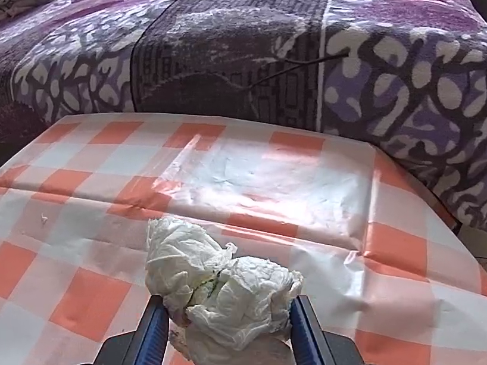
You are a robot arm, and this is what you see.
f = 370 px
Input: Which way along the image's horizontal axis does the white tissue ball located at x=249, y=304 need to go to meet the purple patterned cover located at x=424, y=81? Reply with left or right.
Output: right
Input: to bring the white tissue ball to the purple patterned cover located at x=424, y=81, closer to camera or farther from camera?
Output: farther
Input: Is the 2 cm finger gap too small to fit the white tissue ball? Write 1 for yes and 0 for no.
Output: 1
Input: To get the white tissue ball onto the purple patterned cover located at x=424, y=81, is the required image direction down or up?
Output: up
